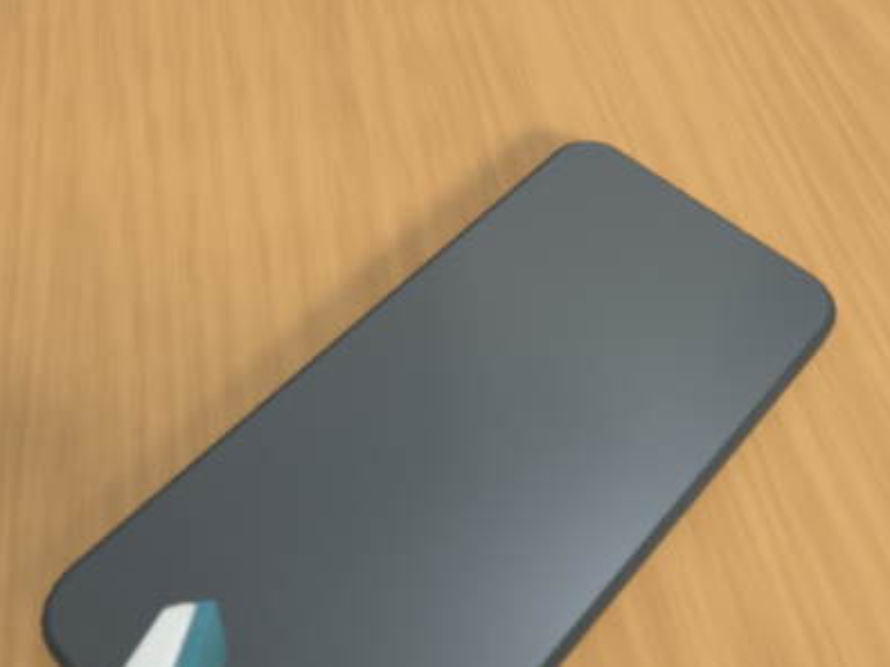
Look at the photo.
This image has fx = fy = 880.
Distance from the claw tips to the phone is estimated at 4.8 cm.
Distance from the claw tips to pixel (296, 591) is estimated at 5.7 cm.
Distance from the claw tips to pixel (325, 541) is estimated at 5.7 cm.
